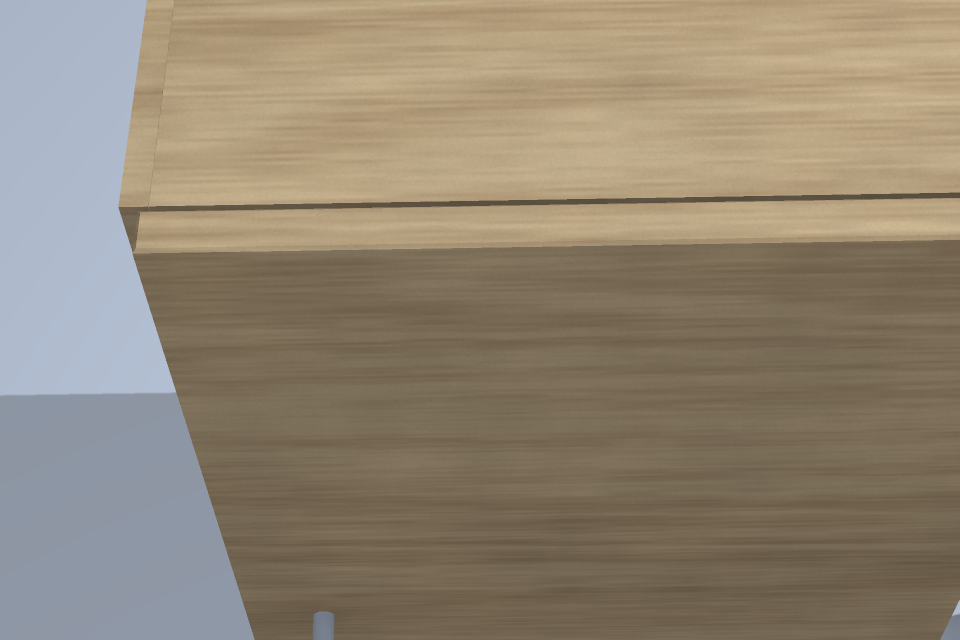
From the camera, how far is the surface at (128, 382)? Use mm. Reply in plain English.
The surface at (128, 382) is at a depth of 1116 millimetres.
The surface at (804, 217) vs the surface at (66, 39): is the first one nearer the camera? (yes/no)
yes
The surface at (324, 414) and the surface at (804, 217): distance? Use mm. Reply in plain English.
The segment joining the surface at (324, 414) and the surface at (804, 217) has a length of 161 millimetres.
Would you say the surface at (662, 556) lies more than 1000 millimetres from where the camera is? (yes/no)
no
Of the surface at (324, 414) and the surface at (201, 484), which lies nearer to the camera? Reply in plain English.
Of the surface at (324, 414) and the surface at (201, 484), the shallower in depth is the surface at (324, 414).
